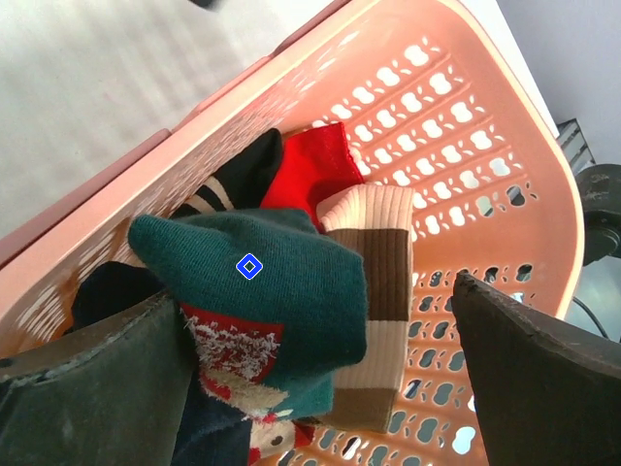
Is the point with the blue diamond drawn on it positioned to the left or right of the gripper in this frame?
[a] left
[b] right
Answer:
[a]
